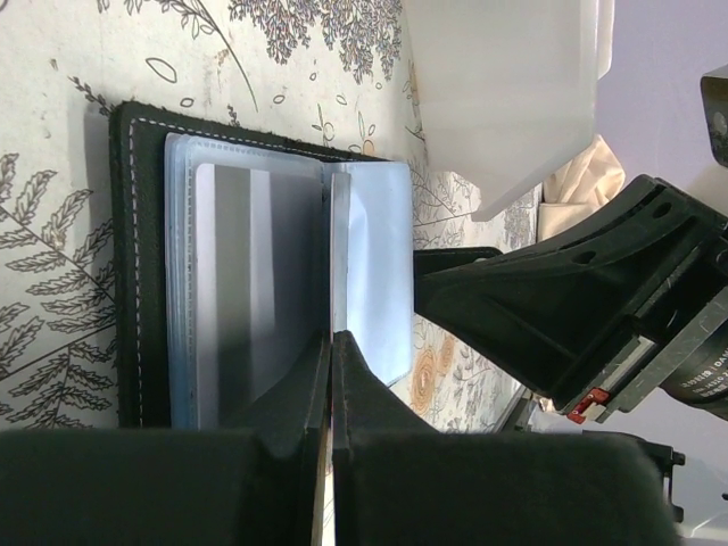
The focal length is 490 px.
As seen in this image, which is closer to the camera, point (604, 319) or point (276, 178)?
point (276, 178)

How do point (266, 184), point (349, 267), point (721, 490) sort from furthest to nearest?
point (721, 490) > point (349, 267) > point (266, 184)

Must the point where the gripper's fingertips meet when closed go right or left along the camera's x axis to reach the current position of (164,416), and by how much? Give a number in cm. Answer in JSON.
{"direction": "left", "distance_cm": 3.5}

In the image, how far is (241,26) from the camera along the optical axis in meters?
0.131

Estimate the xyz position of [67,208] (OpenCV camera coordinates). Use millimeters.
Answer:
(-58, -12, 92)

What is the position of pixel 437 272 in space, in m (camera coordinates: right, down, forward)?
(0.034, 0.000, 0.234)

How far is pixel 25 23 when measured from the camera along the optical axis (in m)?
0.082

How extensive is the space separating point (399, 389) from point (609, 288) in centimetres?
10.9

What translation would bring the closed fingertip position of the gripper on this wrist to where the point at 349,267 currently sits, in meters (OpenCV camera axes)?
(0.004, -0.022, 0.028)

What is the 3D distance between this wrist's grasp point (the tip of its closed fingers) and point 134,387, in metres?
0.061

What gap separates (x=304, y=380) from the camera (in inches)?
3.94

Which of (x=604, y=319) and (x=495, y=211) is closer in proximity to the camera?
(x=604, y=319)

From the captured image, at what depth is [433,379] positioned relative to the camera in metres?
0.302

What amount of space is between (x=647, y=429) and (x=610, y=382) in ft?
2.109

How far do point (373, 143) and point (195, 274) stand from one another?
0.119 meters

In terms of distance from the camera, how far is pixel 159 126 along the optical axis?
0.340ft

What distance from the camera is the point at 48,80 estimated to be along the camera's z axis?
8.7 centimetres

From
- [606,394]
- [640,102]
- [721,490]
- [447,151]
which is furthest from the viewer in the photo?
[640,102]

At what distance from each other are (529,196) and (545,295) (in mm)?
358

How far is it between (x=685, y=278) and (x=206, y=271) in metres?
0.184

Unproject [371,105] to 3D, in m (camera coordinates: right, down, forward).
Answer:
(0.003, -0.068, 0.200)

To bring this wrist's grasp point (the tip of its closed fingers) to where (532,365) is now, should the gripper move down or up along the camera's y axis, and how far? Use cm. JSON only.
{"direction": "down", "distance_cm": 2.2}

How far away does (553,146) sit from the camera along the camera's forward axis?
0.713 feet

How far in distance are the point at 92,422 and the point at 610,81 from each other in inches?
31.24

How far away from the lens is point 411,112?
0.237 metres

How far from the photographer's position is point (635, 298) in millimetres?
200

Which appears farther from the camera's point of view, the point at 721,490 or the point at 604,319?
the point at 721,490
